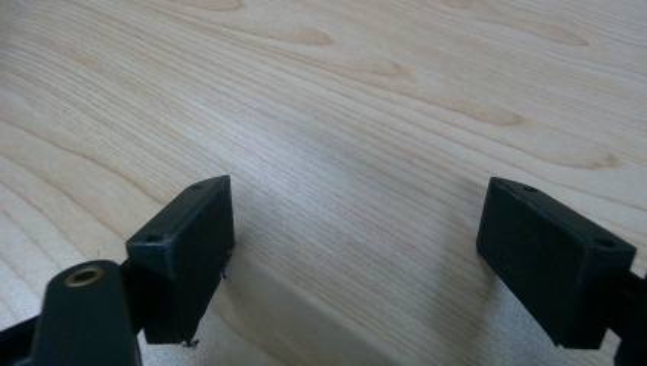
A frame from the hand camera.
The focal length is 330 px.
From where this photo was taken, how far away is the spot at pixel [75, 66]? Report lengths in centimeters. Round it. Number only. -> 14
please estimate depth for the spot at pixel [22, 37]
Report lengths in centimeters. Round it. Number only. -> 15
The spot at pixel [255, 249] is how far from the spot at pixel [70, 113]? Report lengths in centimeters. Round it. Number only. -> 9
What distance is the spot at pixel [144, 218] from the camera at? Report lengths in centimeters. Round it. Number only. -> 11
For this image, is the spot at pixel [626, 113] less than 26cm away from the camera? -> yes
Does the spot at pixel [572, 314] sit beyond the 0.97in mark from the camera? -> yes
